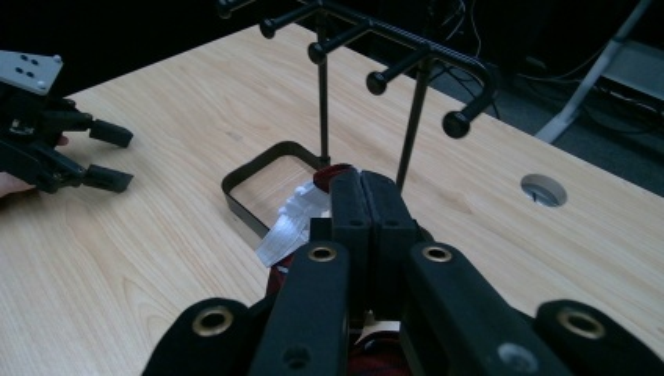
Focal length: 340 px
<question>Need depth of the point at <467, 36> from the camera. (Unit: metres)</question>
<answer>Roughly 1.773m from the viewpoint.</answer>
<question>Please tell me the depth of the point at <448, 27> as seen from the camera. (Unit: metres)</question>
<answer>About 1.741m.</answer>
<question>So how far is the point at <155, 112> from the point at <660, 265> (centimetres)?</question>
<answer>Around 59.1cm.</answer>
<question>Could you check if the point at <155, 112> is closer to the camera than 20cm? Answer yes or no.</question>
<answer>no</answer>
